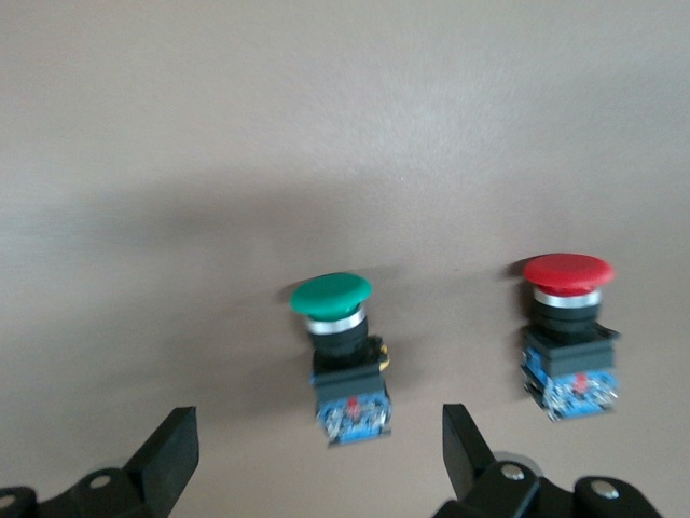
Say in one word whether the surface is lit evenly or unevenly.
unevenly
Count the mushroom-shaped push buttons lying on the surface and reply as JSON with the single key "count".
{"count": 2}
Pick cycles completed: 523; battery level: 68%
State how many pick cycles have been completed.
523 pick cycles
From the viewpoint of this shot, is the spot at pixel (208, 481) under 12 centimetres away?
no
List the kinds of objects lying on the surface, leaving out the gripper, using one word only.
buttons
